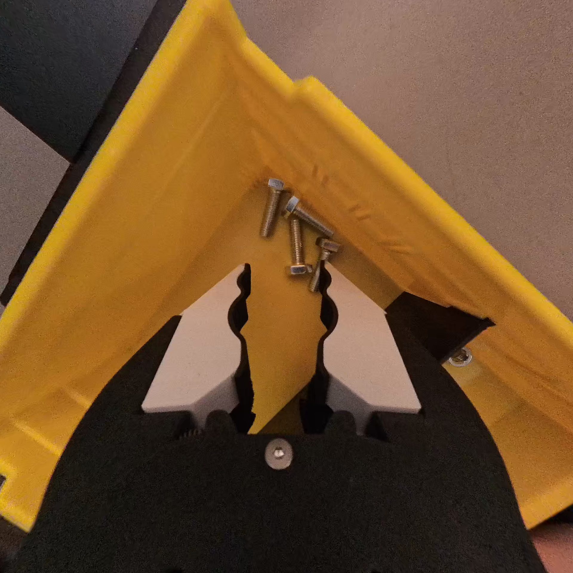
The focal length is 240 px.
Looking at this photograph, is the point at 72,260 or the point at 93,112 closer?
the point at 72,260

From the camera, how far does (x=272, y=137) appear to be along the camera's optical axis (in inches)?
4.31

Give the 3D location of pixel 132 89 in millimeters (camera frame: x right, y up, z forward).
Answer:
(-103, 131, 160)

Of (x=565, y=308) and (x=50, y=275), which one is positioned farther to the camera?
(x=565, y=308)

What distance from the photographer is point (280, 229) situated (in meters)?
0.172

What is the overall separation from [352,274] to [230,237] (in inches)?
3.64

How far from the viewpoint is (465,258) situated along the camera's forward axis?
0.251 ft

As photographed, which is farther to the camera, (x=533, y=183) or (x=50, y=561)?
(x=533, y=183)

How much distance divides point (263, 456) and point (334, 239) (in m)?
0.143

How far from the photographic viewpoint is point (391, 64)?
14.7cm

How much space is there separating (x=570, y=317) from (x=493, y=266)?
0.176m

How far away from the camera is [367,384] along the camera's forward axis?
0.068 metres

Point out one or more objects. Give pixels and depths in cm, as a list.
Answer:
- yellow bin [173, 235]: 13.2 cm

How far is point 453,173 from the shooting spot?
15.8 centimetres

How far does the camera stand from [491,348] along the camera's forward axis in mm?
138

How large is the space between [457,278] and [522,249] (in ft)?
0.401

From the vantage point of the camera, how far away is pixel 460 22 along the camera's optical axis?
140 mm

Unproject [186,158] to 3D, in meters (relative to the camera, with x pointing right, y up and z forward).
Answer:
(-0.040, 0.052, 0.097)
